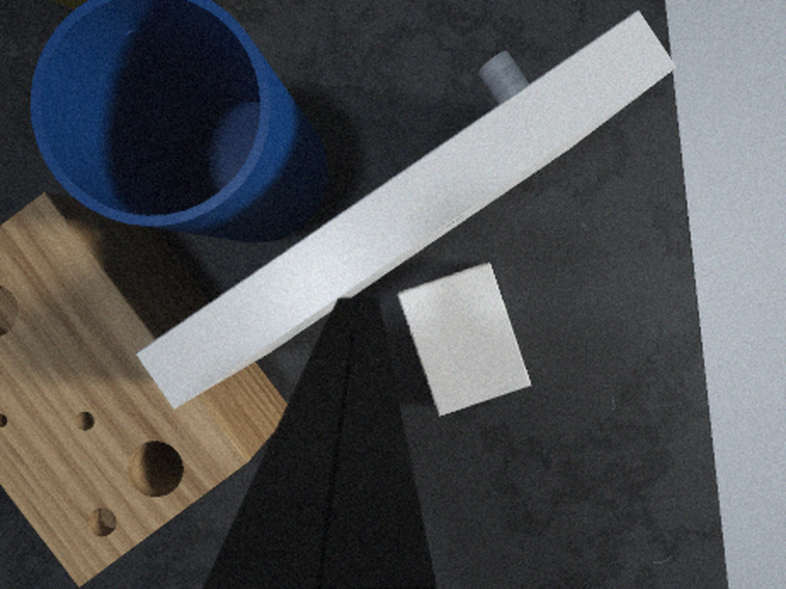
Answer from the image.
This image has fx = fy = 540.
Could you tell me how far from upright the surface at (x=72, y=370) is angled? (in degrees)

90 deg

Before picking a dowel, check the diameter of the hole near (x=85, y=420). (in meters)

0.007 m

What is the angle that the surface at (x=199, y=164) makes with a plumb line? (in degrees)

90 deg

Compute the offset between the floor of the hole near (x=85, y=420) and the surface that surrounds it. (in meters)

0.008 m

